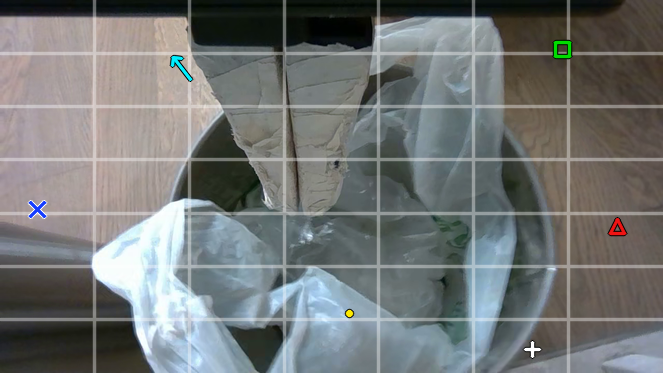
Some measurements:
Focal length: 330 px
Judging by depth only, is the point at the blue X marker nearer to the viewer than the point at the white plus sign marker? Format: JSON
{"value": false}
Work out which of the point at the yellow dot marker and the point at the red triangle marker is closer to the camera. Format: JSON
{"value": "point at the yellow dot marker"}
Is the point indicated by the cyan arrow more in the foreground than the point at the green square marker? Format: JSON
{"value": false}
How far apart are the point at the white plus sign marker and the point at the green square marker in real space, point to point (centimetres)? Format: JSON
{"value_cm": 46.5}
